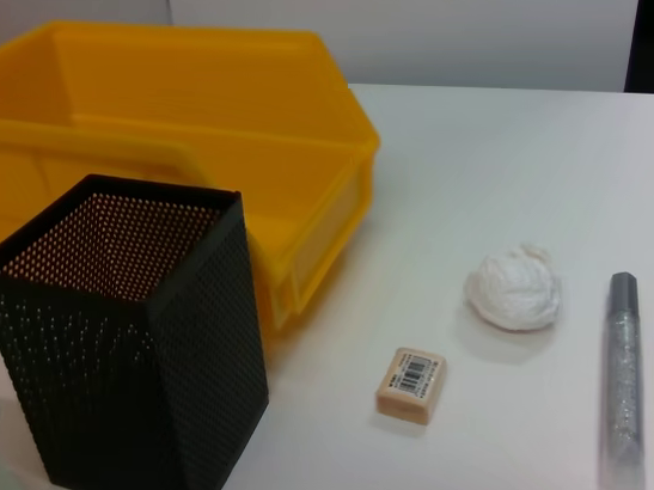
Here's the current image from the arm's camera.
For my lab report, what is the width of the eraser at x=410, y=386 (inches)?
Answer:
I'd put it at 0.9 in.
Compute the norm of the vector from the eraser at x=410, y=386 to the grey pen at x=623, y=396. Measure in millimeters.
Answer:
Roughly 84 mm in a straight line.
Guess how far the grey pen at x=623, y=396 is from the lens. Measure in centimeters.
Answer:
29.8 cm, roughly.
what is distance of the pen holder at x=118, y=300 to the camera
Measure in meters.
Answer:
Its depth is about 0.225 m.
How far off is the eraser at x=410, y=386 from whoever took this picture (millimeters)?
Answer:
Estimated at 311 mm.
